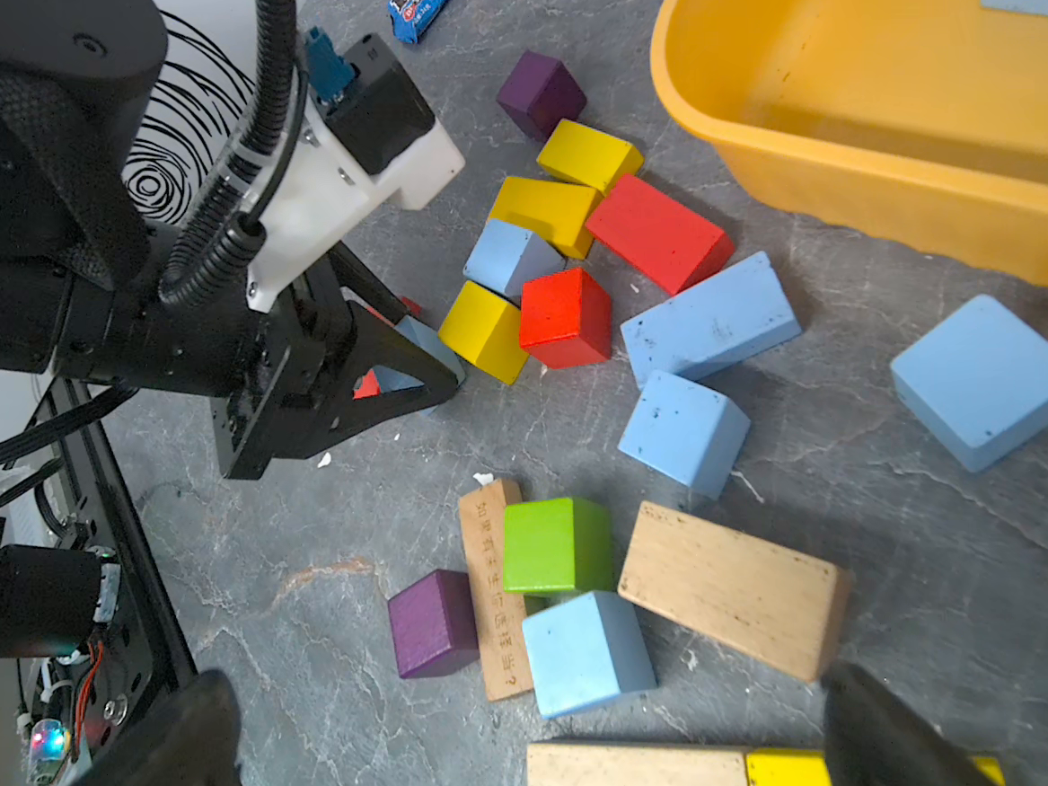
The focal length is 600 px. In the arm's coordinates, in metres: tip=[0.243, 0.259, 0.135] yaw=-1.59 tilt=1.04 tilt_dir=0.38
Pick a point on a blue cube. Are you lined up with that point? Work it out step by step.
Blue cube: at (590, 663)
Where the gripper would land if lowered vertically: (750, 685)
Gap right in the image ≈ -0.040 m
Gap up in the image ≈ 0.005 m
Image right, in the arm's axes = (cos(yaw), sin(yaw)) = (cos(-1.59), sin(-1.59)) = (-0.019, -1.000)
Image up, in the arm's axes = (-sin(yaw), cos(yaw)) = (1.000, -0.019)
Move = gap right × image right + gap up × image up = -0.040 × (-0.019, -1.000) + 0.005 × (1.000, -0.019) = (0.006, 0.040) m
Goal = tip + move = (0.243, 0.259) + (0.006, 0.040) = (0.249, 0.299) m
Distance to move = √(0.006² + 0.040²) = 0.040 m
Lined up (within 0.02 m)? 0.040 ≥ 0.02, so no
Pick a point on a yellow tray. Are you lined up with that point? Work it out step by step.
Yellow tray: at (902, 113)
Where the gripper would land if lowered vertically: (750, 685)
Gap right in the image ≈ 0.084 m
Gap up in the image ≈ 0.173 m
Image right, in the arm's axes = (cos(yaw), sin(yaw)) = (cos(-1.59), sin(-1.59)) = (-0.019, -1.000)
Image up, in the arm's axes = (-sin(yaw), cos(yaw)) = (1.000, -0.019)
Move = gap right × image right + gap up × image up = 0.084 × (-0.019, -1.000) + 0.173 × (1.000, -0.019) = (0.171, -0.087) m
Goal = tip + move = (0.243, 0.259) + (0.171, -0.087) = (0.414, 0.172) m
Distance to move = √(0.171² + (-0.087)²) = 0.192 m
Lined up (within 0.02 m)? 0.192 ≥ 0.02, so no
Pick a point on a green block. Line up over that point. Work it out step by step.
Green block: at (555, 532)
Where the gripper would land if lowered vertically: (750, 685)
Gap right in the image ≈ -0.052 m
Gap up in the image ≈ 0.044 m
Image right, in the arm's axes = (cos(yaw), sin(yaw)) = (cos(-1.59), sin(-1.59)) = (-0.019, -1.000)
Image up, in the arm's axes = (-sin(yaw), cos(yaw)) = (1.000, -0.019)
Move = gap right × image right + gap up × image up = -0.052 × (-0.019, -1.000) + 0.044 × (1.000, -0.019) = (0.045, 0.051) m
Goal = tip + move = (0.243, 0.259) + (0.045, 0.051) = (0.288, 0.310) m
Distance to move = √(0.045² + 0.051²) = 0.068 m
Lined up before moving (within 0.02 m)? 0.068 ≥ 0.02, so no
